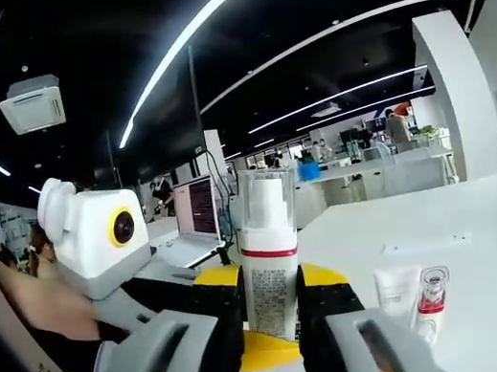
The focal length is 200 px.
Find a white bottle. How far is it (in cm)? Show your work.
Position in the image: (268, 236)
Edge pixels: (242, 256), (296, 254)
Size in pixels = √((296 − 242)² + (256 − 254)²) = 54 px
Physical size ≈ 2.7 cm
Distance from the camera = focal length × physical size ÷ size in pixels = 200 × 2.7 ÷ 54 = 10.0 cm
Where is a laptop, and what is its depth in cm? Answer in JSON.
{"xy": [198, 238], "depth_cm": 71.9}
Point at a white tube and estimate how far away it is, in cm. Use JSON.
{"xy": [398, 284], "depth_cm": 17.8}
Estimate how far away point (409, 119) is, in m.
4.281
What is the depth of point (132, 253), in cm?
10.9
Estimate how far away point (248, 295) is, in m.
0.091
